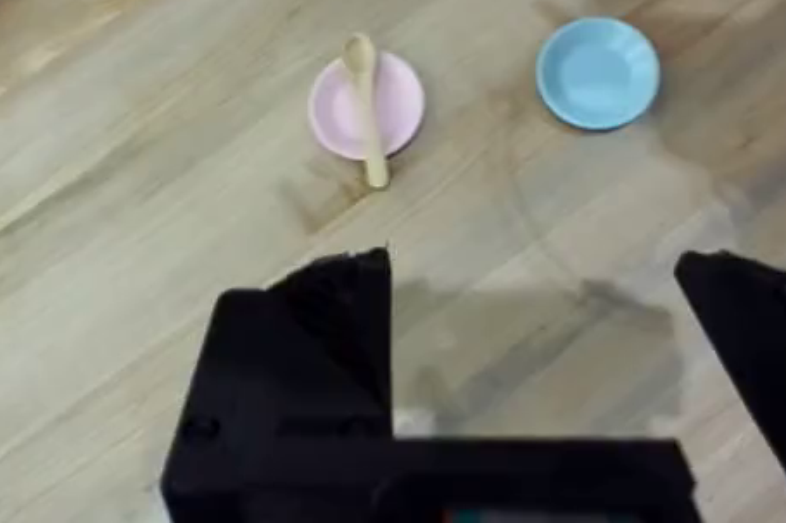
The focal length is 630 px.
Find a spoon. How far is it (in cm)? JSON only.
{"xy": [360, 56], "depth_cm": 43.4}
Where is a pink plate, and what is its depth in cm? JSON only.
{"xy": [399, 92], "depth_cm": 43.4}
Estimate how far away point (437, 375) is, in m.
0.402
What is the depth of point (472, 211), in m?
0.420
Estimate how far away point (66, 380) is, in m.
0.423
